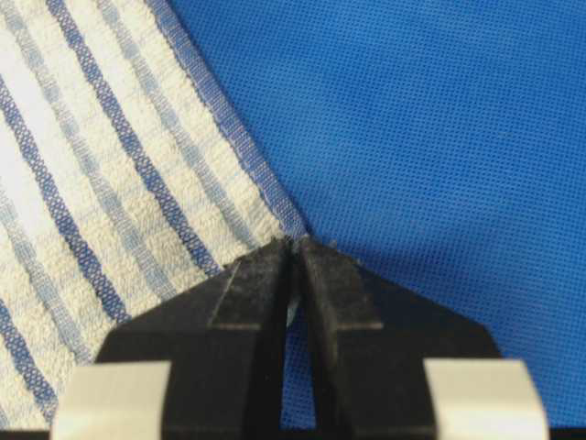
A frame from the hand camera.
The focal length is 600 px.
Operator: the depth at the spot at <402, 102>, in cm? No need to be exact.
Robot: 15 centimetres.
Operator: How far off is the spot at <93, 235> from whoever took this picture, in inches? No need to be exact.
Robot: 6 inches.
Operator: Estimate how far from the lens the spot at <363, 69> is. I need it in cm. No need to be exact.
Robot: 16 centimetres.
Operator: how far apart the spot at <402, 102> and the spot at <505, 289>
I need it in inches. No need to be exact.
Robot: 2 inches.
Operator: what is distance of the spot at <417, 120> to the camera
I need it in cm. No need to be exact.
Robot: 15 centimetres.
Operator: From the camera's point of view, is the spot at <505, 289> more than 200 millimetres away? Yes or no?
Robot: No.
